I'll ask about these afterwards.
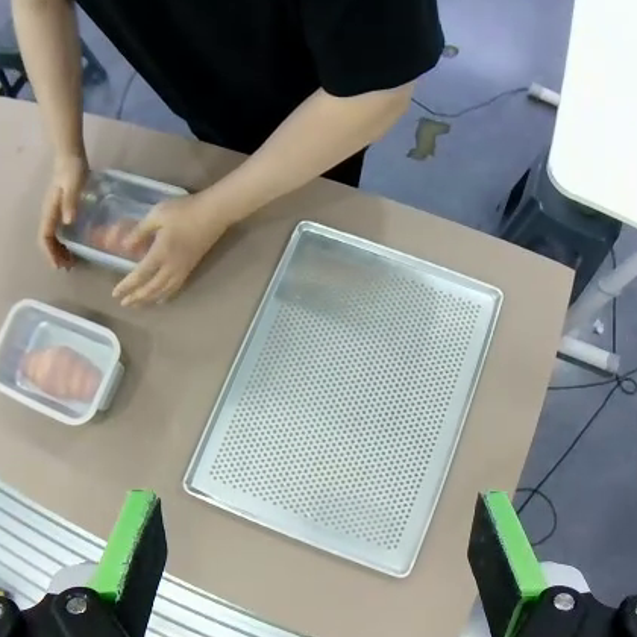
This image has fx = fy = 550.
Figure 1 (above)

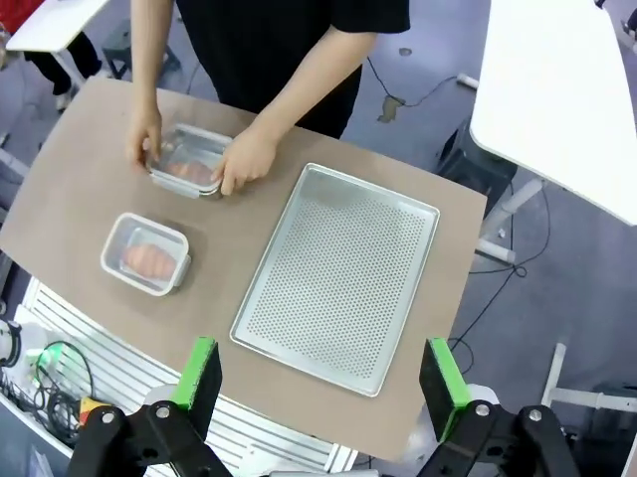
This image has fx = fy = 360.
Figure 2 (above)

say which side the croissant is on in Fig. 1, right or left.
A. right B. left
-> B
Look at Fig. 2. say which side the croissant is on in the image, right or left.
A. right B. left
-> B
